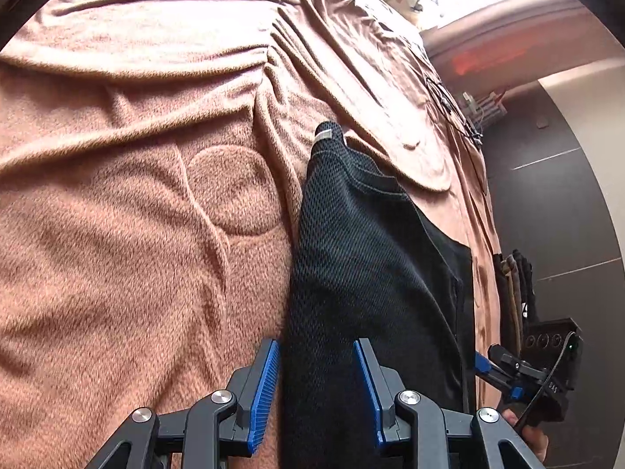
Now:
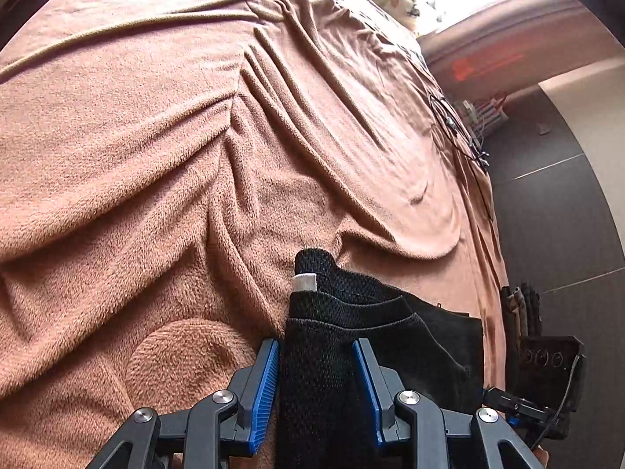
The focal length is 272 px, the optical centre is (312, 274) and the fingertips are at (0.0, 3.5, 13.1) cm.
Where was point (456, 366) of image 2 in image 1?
[448, 271]
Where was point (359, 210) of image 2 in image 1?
[361, 130]
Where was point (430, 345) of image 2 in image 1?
[424, 237]
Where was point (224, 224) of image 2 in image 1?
[266, 105]
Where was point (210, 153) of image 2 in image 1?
[255, 71]
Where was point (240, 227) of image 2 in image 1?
[277, 110]
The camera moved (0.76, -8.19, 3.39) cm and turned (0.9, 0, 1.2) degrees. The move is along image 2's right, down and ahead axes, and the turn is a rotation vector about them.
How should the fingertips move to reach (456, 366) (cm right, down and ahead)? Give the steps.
Match in image 1: (448, 271)
Lens distortion: too large to triangulate
Estimated depth: about 19.5 cm
Right of the camera: about 12.1 cm
Down from the camera: about 7.7 cm
Offset = (right, down, depth) - fingertips = (12.1, 7.7, 19.5) - (0.0, 3.5, 13.1) = (12.1, 4.2, 6.4) cm
Between the fingers? no
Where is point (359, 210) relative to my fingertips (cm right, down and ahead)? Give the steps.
Match in image 1: (361, 130)
Lens distortion: too large to triangulate
Estimated depth: about 17.8 cm
Right of the camera: about 3.2 cm
Down from the camera: about -4.3 cm
Offset = (right, down, depth) - fingertips = (3.2, -4.3, 17.8) - (0.0, 3.5, 13.1) = (3.2, -7.8, 4.7) cm
Between the fingers? no
